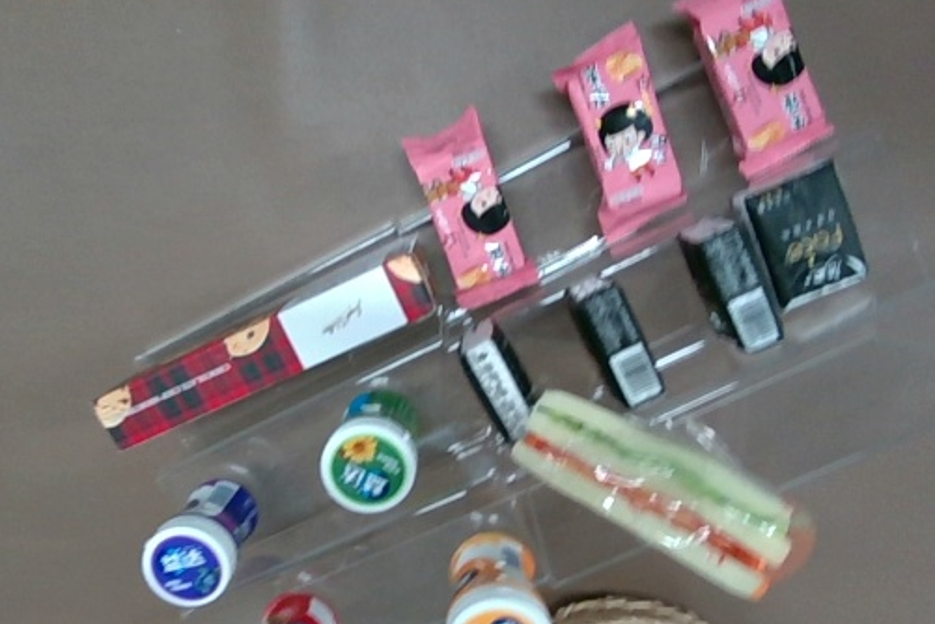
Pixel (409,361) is 2.9 centimetres above the work surface.
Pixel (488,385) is 14.3 centimetres above the work surface.
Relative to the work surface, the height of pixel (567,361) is 3.4 centimetres.
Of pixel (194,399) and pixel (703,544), pixel (194,399) is lower.
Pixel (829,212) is 12.1 centimetres above the work surface.
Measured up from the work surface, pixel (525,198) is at 0.0 centimetres.
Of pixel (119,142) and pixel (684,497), pixel (119,142) is lower.
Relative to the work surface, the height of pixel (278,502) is 2.5 centimetres.
